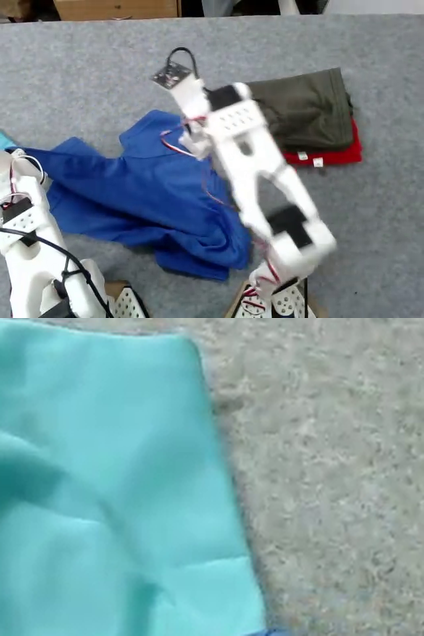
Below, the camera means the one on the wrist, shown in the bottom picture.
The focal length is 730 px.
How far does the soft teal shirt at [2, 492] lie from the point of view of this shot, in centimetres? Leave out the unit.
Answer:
19.4
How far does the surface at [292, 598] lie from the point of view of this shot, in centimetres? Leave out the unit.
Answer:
22.3
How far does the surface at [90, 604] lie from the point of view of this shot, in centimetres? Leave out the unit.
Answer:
18.9
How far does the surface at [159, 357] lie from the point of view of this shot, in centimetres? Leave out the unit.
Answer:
24.9
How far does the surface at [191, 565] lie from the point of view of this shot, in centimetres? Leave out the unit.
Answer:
21.2
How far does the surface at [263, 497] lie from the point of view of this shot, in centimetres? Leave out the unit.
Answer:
24.6
